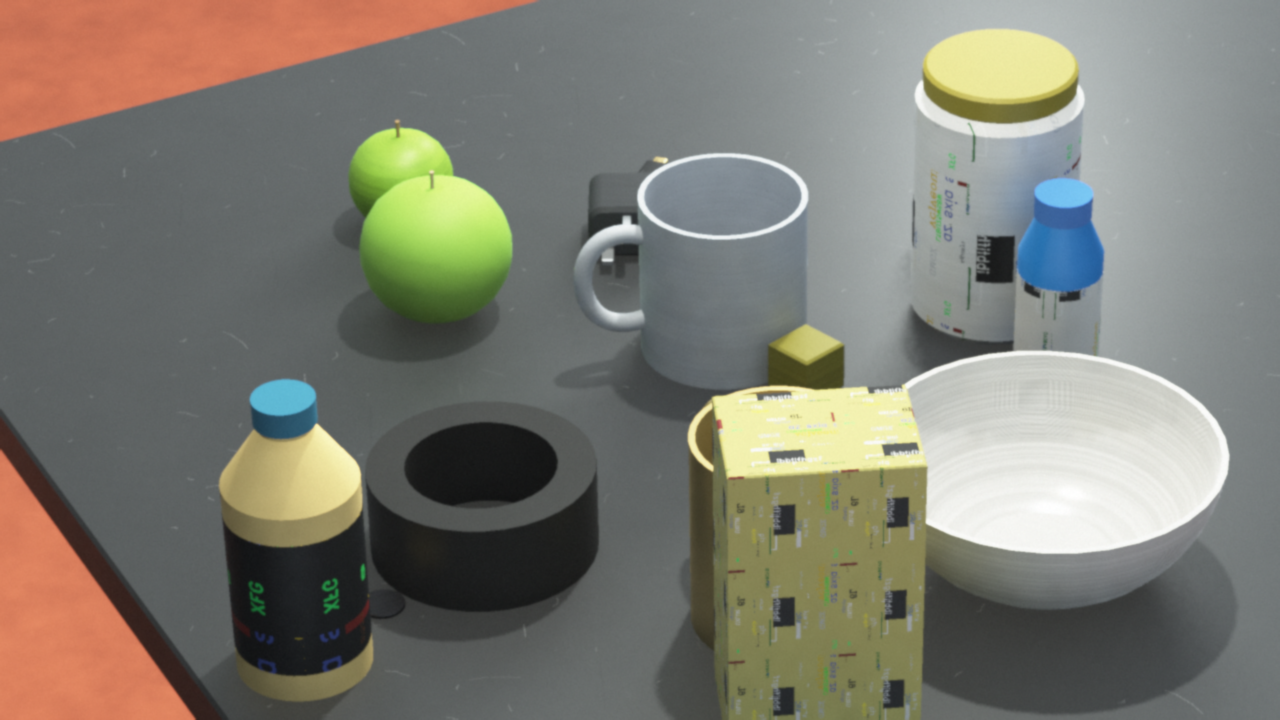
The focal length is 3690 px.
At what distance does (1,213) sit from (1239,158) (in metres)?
0.72

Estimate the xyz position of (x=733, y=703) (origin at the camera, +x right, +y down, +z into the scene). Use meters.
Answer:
(0.042, 0.156, 1.673)

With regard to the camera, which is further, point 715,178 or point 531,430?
point 715,178

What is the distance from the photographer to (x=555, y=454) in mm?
1826

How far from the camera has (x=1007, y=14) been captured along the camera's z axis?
7.598ft

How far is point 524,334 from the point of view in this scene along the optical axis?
2.01 meters

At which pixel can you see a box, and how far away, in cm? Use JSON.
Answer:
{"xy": [819, 555], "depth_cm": 163.3}

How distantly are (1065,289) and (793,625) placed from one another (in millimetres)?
334

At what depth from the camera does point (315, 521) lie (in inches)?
66.36

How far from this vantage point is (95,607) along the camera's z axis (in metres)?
2.88

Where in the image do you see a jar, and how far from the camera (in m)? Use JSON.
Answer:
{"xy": [986, 171], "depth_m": 1.927}

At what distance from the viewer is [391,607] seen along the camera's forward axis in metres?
1.80

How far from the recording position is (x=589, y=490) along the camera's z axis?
1.80 metres

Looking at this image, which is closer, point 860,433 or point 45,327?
point 860,433

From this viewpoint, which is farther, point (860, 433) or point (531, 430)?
point (531, 430)

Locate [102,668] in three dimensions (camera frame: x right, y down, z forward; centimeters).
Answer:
(-41.1, 23.6, 281.6)

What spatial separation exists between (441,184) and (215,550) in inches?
10.43

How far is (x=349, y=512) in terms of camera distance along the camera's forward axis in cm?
169.9

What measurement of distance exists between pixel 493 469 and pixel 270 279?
0.26m
